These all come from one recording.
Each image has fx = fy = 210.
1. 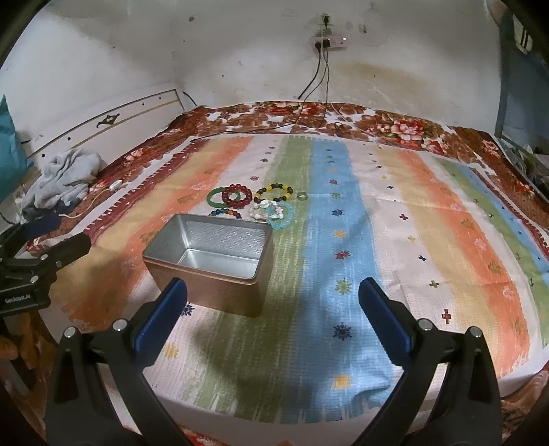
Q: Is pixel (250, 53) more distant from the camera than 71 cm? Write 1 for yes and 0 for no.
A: 1
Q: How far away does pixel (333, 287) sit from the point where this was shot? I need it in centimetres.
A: 25.2 cm
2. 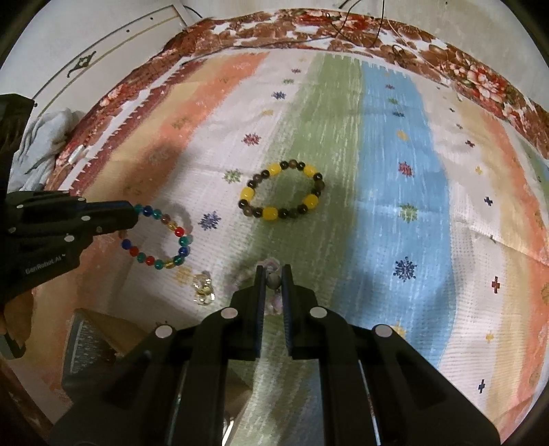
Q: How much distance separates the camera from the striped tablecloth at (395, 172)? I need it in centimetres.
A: 20.7 cm
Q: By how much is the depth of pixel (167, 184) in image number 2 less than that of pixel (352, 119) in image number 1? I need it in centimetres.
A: 66.8 cm
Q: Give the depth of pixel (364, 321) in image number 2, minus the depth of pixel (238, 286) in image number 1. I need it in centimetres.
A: -4.9 cm
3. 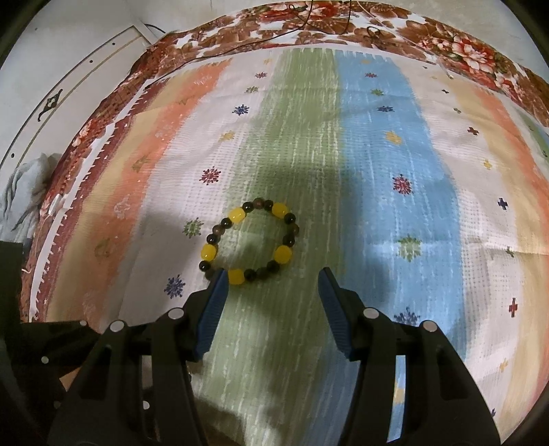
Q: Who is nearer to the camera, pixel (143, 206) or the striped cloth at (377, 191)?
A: the striped cloth at (377, 191)
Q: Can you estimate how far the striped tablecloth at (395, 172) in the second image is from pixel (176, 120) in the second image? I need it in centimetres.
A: 33.7 cm
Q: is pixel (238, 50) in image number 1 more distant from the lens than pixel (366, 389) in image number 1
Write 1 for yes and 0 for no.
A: 1
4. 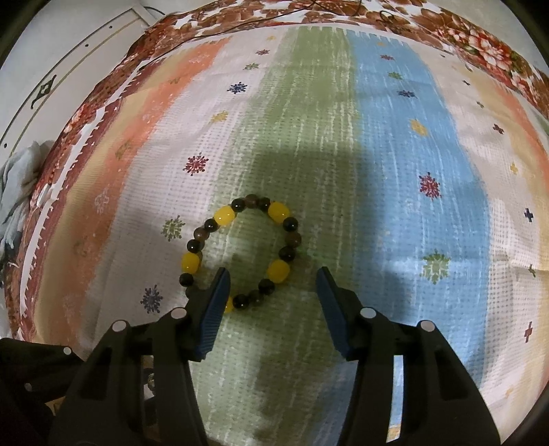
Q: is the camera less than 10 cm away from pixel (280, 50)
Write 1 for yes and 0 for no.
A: 0
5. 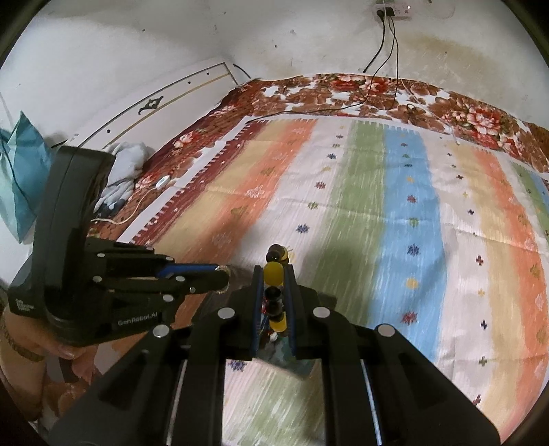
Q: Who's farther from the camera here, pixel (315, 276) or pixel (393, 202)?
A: pixel (393, 202)
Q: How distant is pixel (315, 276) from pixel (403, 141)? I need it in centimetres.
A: 47.4 cm
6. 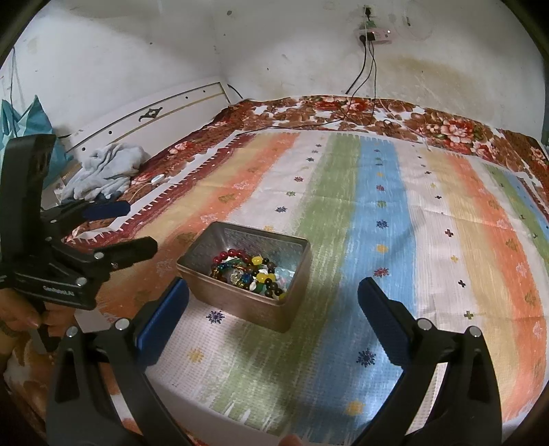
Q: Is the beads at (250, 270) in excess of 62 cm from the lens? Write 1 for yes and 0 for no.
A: 0
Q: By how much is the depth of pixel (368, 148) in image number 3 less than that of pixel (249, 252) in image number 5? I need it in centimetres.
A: 15.1 cm
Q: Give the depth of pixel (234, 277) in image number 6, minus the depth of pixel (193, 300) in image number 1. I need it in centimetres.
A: 5.8 cm
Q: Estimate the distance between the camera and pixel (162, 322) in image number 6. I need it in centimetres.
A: 7.3 cm
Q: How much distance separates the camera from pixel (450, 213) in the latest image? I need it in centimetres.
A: 32.5 cm
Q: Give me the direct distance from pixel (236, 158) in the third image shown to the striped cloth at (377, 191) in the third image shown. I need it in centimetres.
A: 14.7 cm
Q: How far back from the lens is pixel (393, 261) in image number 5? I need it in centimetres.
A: 27.8 cm
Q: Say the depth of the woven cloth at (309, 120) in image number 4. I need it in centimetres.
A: 16.8 cm
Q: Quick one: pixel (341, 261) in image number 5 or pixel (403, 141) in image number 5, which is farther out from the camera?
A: pixel (403, 141) in image number 5
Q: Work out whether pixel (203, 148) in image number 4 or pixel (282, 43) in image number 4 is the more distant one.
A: pixel (282, 43) in image number 4
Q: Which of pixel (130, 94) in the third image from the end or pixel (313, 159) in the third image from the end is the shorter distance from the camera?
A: pixel (313, 159) in the third image from the end
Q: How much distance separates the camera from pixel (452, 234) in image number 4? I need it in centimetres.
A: 10.8 cm
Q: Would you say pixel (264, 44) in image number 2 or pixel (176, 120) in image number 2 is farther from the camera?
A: pixel (264, 44) in image number 2
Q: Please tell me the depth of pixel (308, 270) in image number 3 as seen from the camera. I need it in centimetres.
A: 15.4 cm
